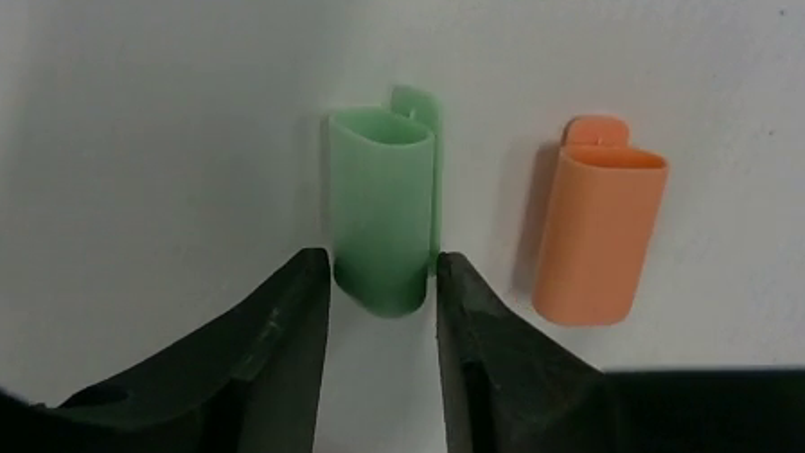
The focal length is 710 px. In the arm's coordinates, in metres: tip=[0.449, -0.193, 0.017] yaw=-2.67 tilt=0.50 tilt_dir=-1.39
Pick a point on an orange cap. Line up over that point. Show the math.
Orange cap: at (608, 187)
Spot straight below the gripper: (379, 264)
Error right in the picture: about 0.046 m
Error up in the picture: about 0.018 m
Picture right, in the arm's axes = (cos(yaw), sin(yaw)) = (cos(-2.67), sin(-2.67)) = (-0.891, -0.454)
Picture up, in the arm's axes = (-sin(yaw), cos(yaw)) = (0.454, -0.891)
Move = error right * picture right + error up * picture up = 0.046 * (-0.891, -0.454) + 0.018 * (0.454, -0.891) = (-0.033, -0.037) m
Target = tip + move = (0.449, -0.193) + (-0.033, -0.037) = (0.416, -0.230) m
Distance to move = sqrt((-0.033)^2 + (-0.037)^2) = 0.050 m
Lined up already (within 0.02 m)? 0.050 >= 0.02, so no
